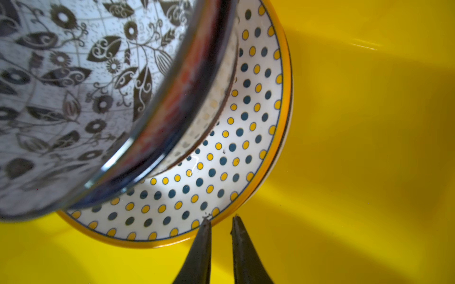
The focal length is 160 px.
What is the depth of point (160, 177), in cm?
13.8
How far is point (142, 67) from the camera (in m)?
0.12
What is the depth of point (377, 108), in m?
0.13
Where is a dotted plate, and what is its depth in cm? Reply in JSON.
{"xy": [155, 216], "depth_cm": 12.5}
